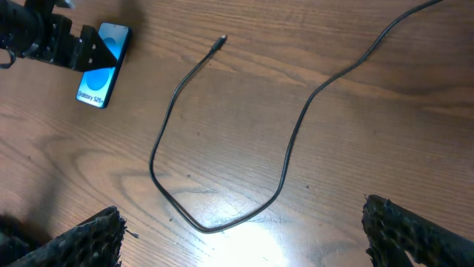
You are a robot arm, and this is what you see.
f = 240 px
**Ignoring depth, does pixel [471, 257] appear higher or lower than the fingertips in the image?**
In the image, pixel [471, 257] appears lower than the fingertips.

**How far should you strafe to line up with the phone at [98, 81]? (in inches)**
Best guess: 9.9 in to the left.

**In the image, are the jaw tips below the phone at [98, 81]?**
Yes.

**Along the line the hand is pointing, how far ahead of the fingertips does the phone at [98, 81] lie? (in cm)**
Roughly 36.0 cm.

